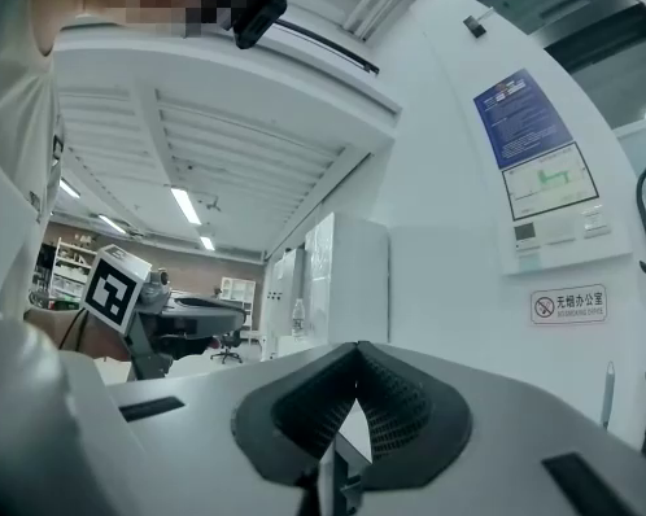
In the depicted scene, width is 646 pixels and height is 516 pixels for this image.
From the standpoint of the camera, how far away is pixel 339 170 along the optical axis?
5.948 ft

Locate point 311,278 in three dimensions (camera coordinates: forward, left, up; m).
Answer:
(1.109, 0.063, -0.113)

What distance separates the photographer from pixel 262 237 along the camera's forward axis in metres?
4.475

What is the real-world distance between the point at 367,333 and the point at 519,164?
0.977 m

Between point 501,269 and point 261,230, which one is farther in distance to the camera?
point 261,230

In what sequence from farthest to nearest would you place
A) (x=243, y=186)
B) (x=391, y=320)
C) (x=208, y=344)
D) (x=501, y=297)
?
1. (x=243, y=186)
2. (x=391, y=320)
3. (x=501, y=297)
4. (x=208, y=344)

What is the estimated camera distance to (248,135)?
159.9 centimetres

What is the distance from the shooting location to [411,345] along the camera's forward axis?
2.748 feet

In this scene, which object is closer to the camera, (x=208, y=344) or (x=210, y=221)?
(x=208, y=344)

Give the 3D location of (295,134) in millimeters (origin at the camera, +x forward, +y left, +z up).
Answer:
(1580, 279, 1096)

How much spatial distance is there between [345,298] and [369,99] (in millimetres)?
1368

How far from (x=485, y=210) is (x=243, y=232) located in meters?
4.382

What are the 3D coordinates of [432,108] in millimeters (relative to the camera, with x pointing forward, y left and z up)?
(875, -631, 911)

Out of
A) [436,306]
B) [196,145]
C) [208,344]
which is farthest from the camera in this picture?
[196,145]

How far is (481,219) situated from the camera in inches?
23.77

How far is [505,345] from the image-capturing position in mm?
460

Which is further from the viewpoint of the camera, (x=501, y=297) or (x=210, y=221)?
(x=210, y=221)

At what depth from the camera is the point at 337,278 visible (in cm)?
91.2

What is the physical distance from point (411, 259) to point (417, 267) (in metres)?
0.055

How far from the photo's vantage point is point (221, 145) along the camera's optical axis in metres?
1.731

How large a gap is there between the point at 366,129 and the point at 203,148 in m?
1.685

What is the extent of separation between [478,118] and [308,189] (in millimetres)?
2082

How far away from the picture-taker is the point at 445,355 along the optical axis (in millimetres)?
666
